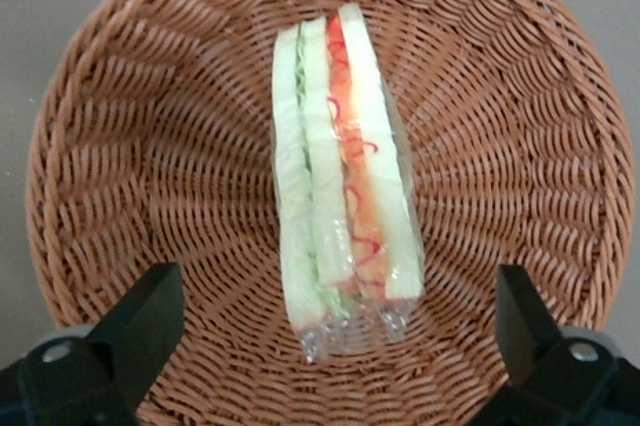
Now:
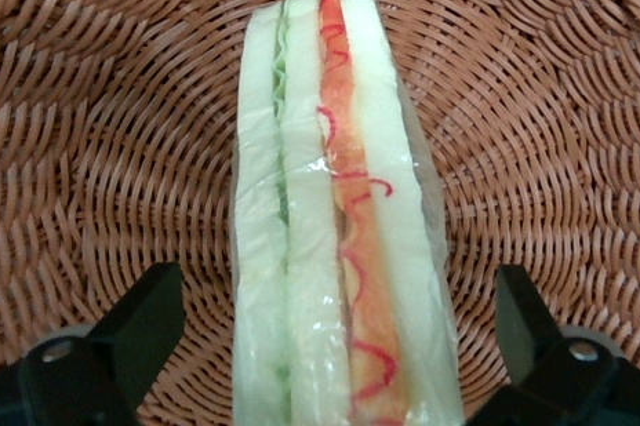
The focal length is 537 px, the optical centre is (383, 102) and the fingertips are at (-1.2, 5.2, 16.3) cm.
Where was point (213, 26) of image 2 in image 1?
[247, 43]
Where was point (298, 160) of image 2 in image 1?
[316, 131]
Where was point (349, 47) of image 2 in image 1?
[348, 57]
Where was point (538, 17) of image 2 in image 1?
[484, 34]
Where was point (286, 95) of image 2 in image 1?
[305, 90]
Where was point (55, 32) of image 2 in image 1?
[140, 49]
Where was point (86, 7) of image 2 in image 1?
[161, 31]
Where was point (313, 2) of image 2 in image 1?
[321, 25]
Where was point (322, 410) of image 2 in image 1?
[337, 269]
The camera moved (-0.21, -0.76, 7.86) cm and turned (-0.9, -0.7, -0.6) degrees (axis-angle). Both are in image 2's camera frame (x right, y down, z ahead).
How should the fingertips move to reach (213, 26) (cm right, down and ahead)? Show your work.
Match in image 1: (247, 43)
Lens distortion: small
With the camera's turn undone = (247, 43) rotated by (0.9, 0.7, 0.6) degrees = (254, 33)
Parallax in x = 254 - 213 = 41 px
Pixels from centre = 254 - 383 = -129 px
Depth = (focal length * move right - pixels from centre * move ahead) / parallax = (537 * (-0.21) - (-129) * 7.86) / 41 = (-112.77 - (-1013.94)) / 41 = 901.17 / 41 = 22.0 cm
Right of the camera = (x - centre x) * depth / focal length = (213 - 383) * 22.0 / 537 = -7.0 cm
Down from the camera = (y - centre y) * depth / focal length = (26 - 102) * 22.0 / 537 = -3.1 cm
Offset = (right, down, depth) - fingertips = (-7.0, -3.1, 22.0) - (-1.2, 5.2, 16.3) = (-5.8, -8.3, 5.7) cm
Between the fingers? no
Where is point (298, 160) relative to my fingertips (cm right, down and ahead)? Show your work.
Match in image 1: (316, 131)
Lens distortion: small
With the camera's turn undone = (316, 131) rotated by (0.9, 0.7, 0.6) degrees = (322, 122)
Parallax in y = 122 - 160 = -38 px
Pixels from centre = 122 - 102 = 20 px
Depth = (focal length * move down - pixels from centre * move ahead) / parallax = (537 * (-0.76) - 20 * 7.86) / (-38) = (-408.12 - 157.2) / (-38) = -565.32 / (-38) = 14.9 cm
Right of the camera = (x - centre x) * depth / focal length = (298 - 383) * 14.9 / 537 = -2.4 cm
Down from the camera = (y - centre y) * depth / focal length = (160 - 102) * 14.9 / 537 = 1.6 cm
Offset = (right, down, depth) - fingertips = (-2.4, 1.6, 14.9) - (-1.2, 5.2, 16.3) = (-1.2, -3.6, -1.4) cm
Between the fingers? no
